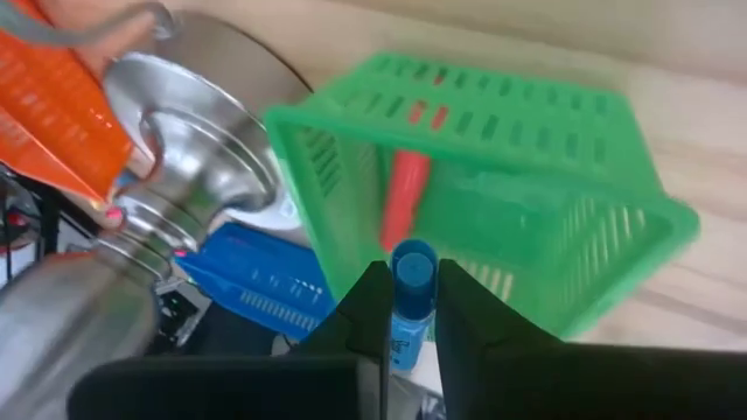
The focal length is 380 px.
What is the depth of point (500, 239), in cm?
20.3
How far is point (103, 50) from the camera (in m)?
0.221
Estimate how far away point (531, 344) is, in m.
0.062
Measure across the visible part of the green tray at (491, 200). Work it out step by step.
True size: about 11.1 cm
Edge pixels: (280, 162), (694, 233)
Size in the image = sqrt((694 - 280)^2 + (233 - 162)^2) = 420 px
